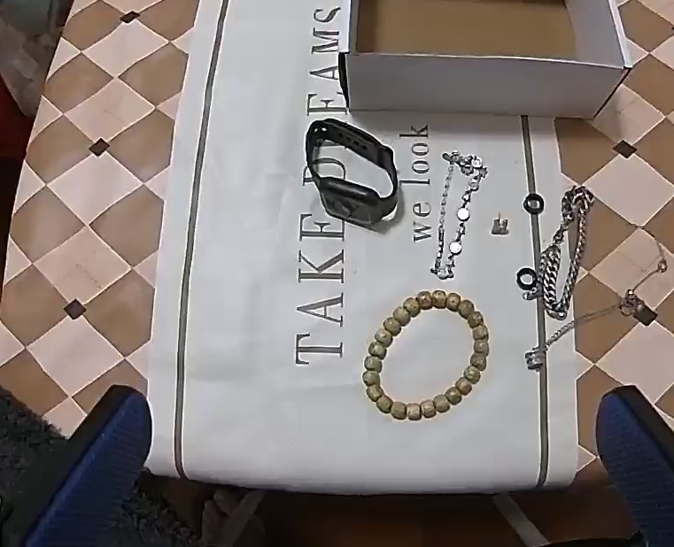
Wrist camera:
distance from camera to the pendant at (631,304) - 32.1 centimetres
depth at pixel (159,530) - 30.1 centimetres
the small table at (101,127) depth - 37.5 centimetres
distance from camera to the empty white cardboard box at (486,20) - 37.1 centimetres
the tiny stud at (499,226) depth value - 33.9 centimetres
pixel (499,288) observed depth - 33.1 centimetres
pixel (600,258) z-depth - 33.0 centimetres
